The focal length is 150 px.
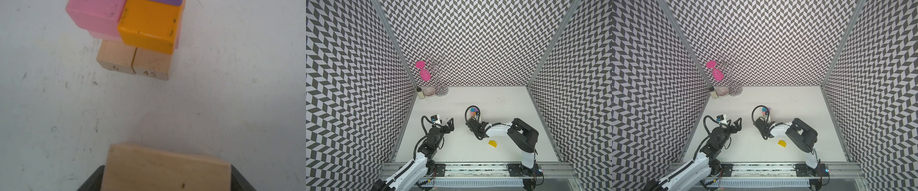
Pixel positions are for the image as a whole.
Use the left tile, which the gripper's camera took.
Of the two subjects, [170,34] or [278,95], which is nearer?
[170,34]

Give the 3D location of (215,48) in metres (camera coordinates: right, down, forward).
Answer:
(0.048, -0.034, 0.114)

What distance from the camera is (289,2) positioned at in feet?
0.391

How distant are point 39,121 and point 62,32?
0.221 ft

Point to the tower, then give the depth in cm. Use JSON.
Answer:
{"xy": [140, 43], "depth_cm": 8.2}

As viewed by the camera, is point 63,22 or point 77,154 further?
point 63,22

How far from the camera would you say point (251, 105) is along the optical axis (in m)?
0.104

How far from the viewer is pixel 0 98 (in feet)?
0.376

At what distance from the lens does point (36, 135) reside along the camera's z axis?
0.108 m

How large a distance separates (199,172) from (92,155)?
68 mm

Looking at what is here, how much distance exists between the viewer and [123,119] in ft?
0.351

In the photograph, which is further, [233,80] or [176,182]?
[233,80]

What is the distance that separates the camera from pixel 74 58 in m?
0.118

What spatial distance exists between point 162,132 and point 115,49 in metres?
0.061

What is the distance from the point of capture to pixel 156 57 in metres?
0.099

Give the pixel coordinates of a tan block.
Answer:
(166, 174)

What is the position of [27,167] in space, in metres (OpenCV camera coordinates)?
(-0.082, 0.044, 0.104)

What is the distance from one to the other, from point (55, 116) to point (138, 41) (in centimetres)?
7.9

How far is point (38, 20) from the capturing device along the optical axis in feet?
0.417
